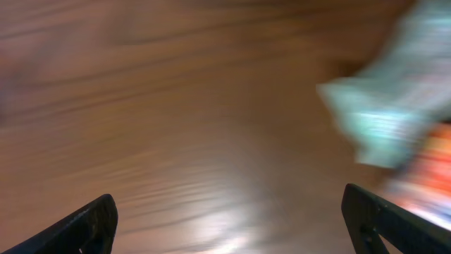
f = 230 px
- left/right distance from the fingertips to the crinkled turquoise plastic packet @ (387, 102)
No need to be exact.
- 14 centimetres to the right
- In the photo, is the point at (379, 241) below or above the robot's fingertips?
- below
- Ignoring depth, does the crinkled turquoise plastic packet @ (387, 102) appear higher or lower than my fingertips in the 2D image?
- higher
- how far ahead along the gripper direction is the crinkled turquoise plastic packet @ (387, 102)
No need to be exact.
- 11 centimetres
